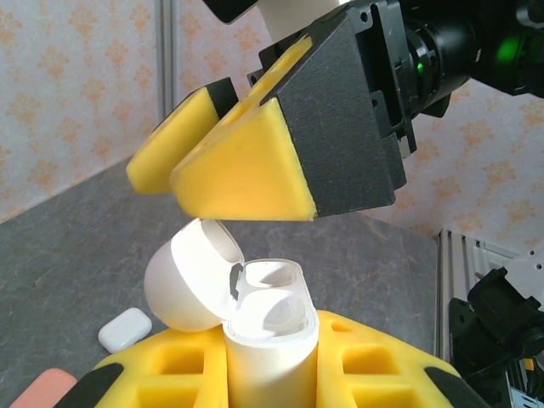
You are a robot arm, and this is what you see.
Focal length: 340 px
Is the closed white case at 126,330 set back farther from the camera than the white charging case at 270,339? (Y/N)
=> Y
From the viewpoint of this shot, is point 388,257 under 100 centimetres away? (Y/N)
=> Y
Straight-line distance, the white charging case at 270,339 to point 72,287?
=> It's about 50.1 centimetres.
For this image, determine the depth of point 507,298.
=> Estimated at 40.1 centimetres.
